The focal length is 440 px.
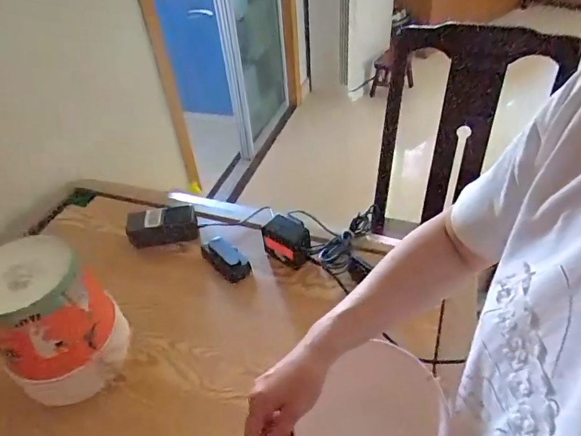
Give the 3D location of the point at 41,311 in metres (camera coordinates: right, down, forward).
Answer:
(-0.303, 0.114, 0.536)

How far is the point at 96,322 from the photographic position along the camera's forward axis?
0.61 m

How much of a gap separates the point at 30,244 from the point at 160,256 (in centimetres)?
23.4

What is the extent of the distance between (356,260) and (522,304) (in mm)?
468

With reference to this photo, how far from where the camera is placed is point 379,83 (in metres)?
2.76

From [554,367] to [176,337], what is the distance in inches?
22.27

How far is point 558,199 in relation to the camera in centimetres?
31.5

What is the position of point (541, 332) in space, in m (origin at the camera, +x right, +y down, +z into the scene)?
(0.168, 0.077, 0.294)

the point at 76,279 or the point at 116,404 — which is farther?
the point at 116,404

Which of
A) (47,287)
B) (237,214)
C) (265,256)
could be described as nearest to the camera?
(47,287)

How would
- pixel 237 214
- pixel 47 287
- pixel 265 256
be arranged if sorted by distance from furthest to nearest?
pixel 237 214
pixel 265 256
pixel 47 287

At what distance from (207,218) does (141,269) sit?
167mm

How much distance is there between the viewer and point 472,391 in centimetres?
37.2

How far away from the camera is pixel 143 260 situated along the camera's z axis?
2.656ft

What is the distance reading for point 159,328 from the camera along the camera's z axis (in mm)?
719

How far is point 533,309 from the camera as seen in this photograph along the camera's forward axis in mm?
304

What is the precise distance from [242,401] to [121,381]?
0.19 meters

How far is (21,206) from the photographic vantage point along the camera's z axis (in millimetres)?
1071

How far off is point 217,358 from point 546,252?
50.4 centimetres

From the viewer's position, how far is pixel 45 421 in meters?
0.63

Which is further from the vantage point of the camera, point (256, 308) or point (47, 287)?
point (256, 308)

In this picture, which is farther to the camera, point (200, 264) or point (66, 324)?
point (200, 264)

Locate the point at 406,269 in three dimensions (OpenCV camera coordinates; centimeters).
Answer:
(12.7, 5.7, 48.2)
